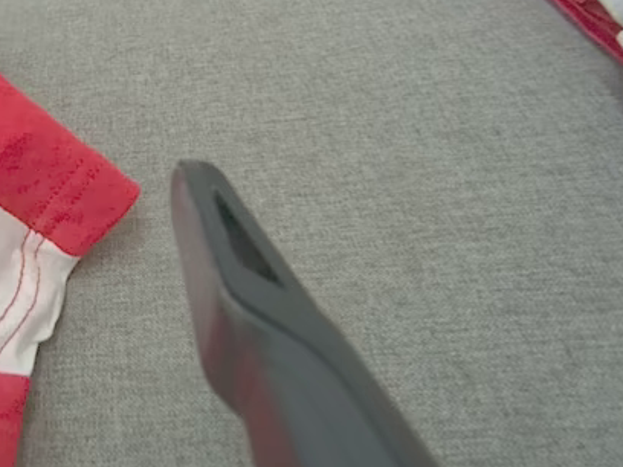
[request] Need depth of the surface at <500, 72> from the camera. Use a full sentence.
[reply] The surface at <500, 72> lies at roughly 27.7 cm from the camera.
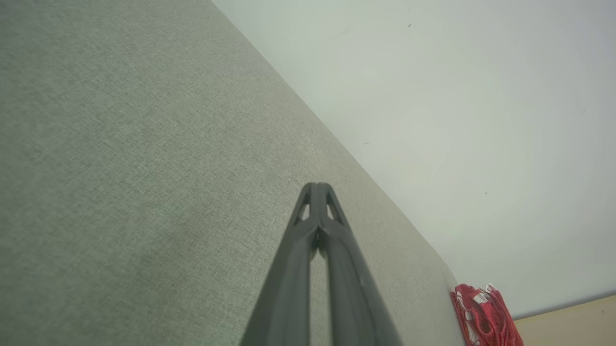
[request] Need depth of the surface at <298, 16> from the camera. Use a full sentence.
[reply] The surface at <298, 16> lies at roughly 53.2 cm from the camera.
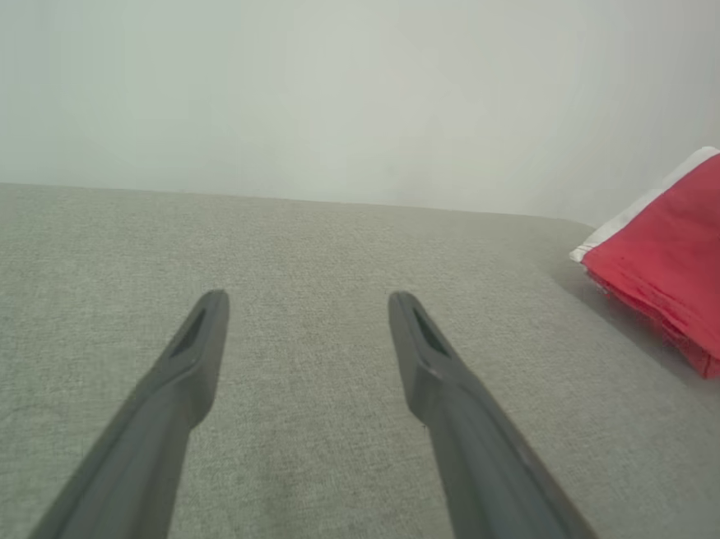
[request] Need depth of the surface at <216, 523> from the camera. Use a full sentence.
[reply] The surface at <216, 523> lies at roughly 13.2 cm from the camera.
